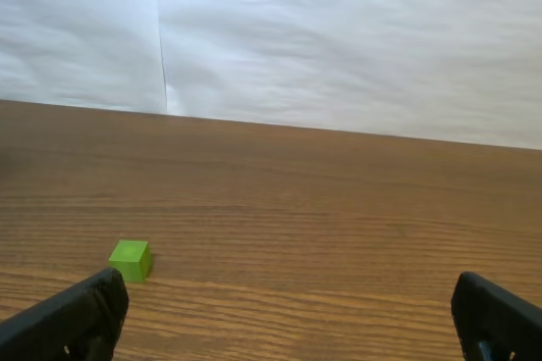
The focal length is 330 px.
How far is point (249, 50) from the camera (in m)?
0.565
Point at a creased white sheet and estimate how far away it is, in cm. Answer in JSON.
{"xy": [57, 52], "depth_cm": 57.5}
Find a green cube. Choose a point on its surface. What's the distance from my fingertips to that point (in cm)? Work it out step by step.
Where the fingertips would meet: pixel (288, 289), depth ≈ 9.9 cm
Green cube: pixel (129, 260), depth ≈ 29.6 cm
Forward = object depth - fingertip depth = 29.6 - 9.9 = 19.7 cm
Right of the fingertips ≈ -14.1 cm
Down from the fingertips ≈ 3.5 cm
Straight-line distance = √(forward² + right² + down²) = √(19.7² + (-14.1)² + 3.5²) = 24.5 cm
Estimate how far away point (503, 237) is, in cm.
41.1
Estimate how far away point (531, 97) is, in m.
0.603
